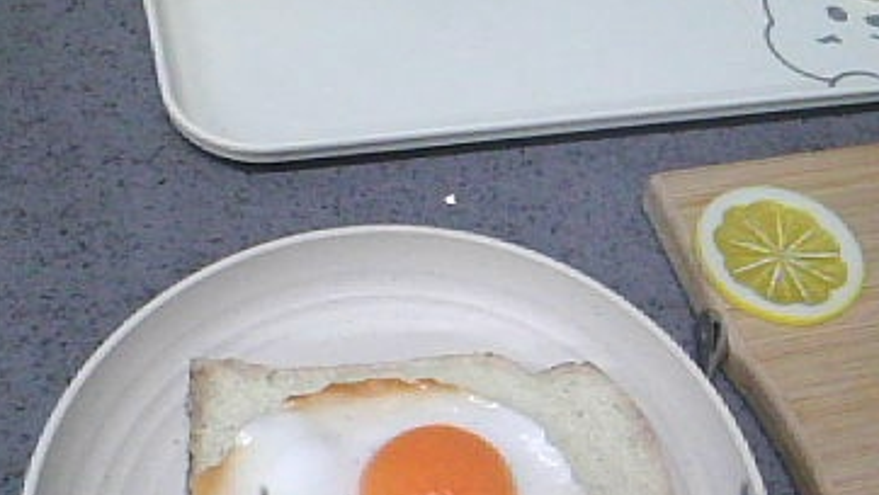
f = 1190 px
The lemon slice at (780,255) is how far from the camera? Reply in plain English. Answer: The lemon slice at (780,255) lies at roughly 399mm from the camera.
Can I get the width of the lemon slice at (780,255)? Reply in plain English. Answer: The real width of the lemon slice at (780,255) is roughly 56mm.
